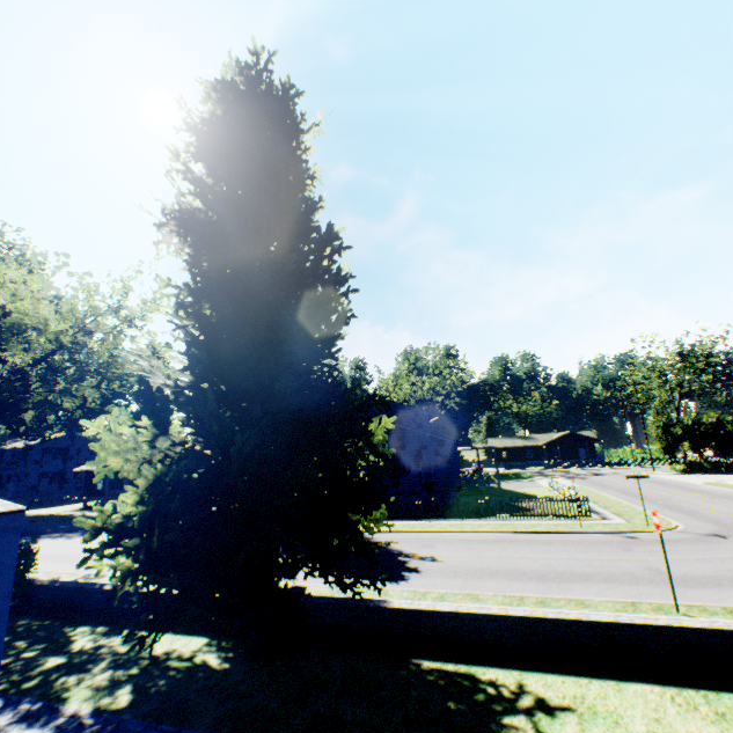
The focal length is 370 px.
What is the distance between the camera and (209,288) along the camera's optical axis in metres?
8.53

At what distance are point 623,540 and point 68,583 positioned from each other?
20998mm

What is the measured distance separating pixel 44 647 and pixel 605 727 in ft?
40.0

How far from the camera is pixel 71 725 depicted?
20.7 ft

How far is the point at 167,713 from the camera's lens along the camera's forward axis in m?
6.46

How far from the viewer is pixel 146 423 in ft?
25.9

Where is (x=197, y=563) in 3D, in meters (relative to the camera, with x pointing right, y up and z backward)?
(-3.51, -4.07, -7.68)

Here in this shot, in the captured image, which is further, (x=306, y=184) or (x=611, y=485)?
(x=611, y=485)

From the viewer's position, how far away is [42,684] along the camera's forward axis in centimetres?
756

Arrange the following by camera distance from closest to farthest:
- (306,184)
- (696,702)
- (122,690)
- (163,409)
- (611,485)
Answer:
1. (696,702)
2. (122,690)
3. (306,184)
4. (611,485)
5. (163,409)

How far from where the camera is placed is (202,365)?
350 inches

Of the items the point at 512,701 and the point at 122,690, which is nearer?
the point at 512,701

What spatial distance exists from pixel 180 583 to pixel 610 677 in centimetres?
790

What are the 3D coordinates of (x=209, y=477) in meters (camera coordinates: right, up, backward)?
(-3.27, -2.29, -7.66)

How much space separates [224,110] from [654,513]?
46.7ft

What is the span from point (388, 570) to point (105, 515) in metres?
10.1

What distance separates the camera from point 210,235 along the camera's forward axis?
29.5 feet

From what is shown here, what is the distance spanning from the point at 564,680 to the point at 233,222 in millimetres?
12350

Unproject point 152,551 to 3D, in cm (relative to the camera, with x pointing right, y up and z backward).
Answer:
(-427, -368, -737)

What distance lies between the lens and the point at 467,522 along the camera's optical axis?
21.4 metres

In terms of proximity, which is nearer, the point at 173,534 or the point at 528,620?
the point at 173,534

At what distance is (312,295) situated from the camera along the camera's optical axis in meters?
10.7

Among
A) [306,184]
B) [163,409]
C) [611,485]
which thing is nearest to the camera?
[306,184]
